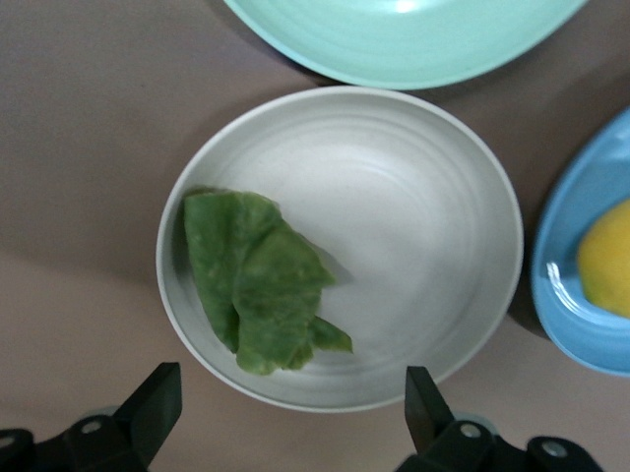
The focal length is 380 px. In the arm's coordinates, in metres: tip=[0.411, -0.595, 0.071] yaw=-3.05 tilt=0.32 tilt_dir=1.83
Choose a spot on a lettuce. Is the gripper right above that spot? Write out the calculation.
Lettuce: pixel (258, 283)
Spot straight below the gripper: (293, 316)
Offset right in the image ≈ -0.017 m
Offset up in the image ≈ 0.024 m
Image right, in the arm's axes = (cos(yaw), sin(yaw)) = (cos(-3.05), sin(-3.05)) = (-0.996, -0.091)
Image up, in the arm's axes = (-sin(yaw), cos(yaw)) = (0.091, -0.996)
Move = offset right * image right + offset up * image up = -0.017 * (-0.996, -0.091) + 0.024 * (0.091, -0.996) = (0.019, -0.022) m
New position = tip + move = (0.411, -0.595) + (0.019, -0.022) = (0.430, -0.617) m
Distance to move = sqrt(0.019^2 + (-0.022)^2) = 0.029 m
Lined up (within 0.02 m)? 0.029 >= 0.02, so no
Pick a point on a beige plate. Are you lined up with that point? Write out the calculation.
Beige plate: pixel (423, 246)
Spot straight below the gripper: (293, 316)
Offset right in the image ≈ 0.078 m
Offset up in the image ≈ 0.029 m
Image right, in the arm's axes = (cos(yaw), sin(yaw)) = (cos(-3.05), sin(-3.05)) = (-0.996, -0.091)
Image up, in the arm's axes = (-sin(yaw), cos(yaw)) = (0.091, -0.996)
Move = offset right * image right + offset up * image up = 0.078 * (-0.996, -0.091) + 0.029 * (0.091, -0.996) = (-0.075, -0.036) m
New position = tip + move = (0.411, -0.595) + (-0.075, -0.036) = (0.336, -0.631) m
Distance to move = sqrt((-0.075)^2 + (-0.036)^2) = 0.083 m
Lined up (within 0.02 m)? 0.083 >= 0.02, so no
